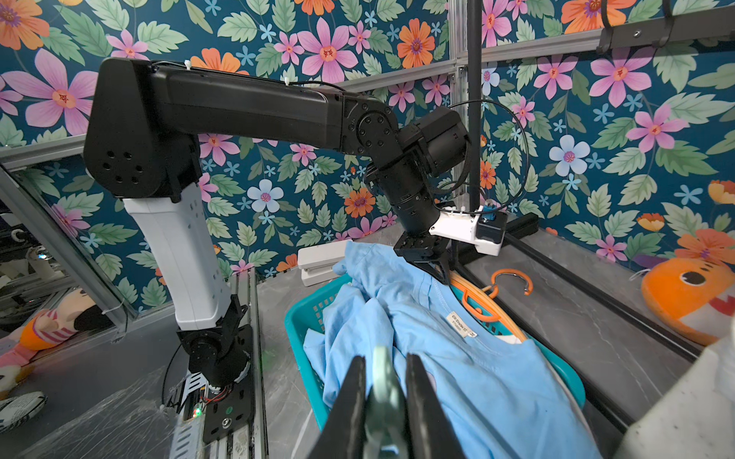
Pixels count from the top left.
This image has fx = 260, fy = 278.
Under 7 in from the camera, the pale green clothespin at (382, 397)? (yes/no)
Yes.
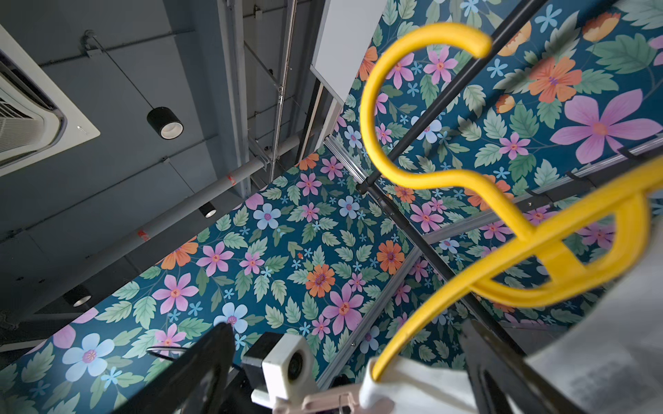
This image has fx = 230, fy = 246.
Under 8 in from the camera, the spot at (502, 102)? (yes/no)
No.
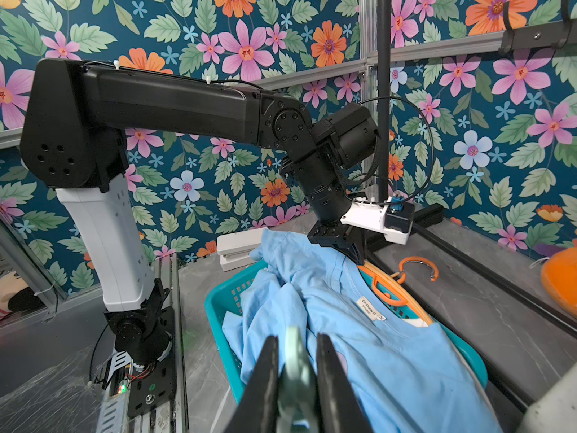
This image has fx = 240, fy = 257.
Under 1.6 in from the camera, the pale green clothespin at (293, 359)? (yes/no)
No.
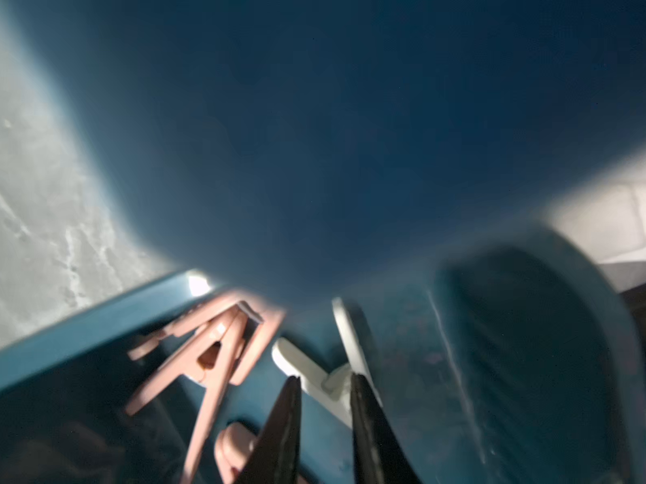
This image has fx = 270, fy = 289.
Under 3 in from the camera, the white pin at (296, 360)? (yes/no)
No.
